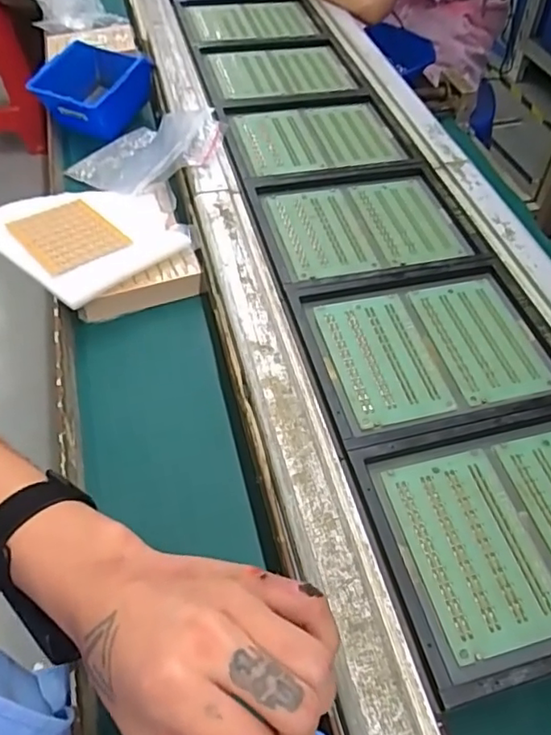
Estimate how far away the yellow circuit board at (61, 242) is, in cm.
59.5
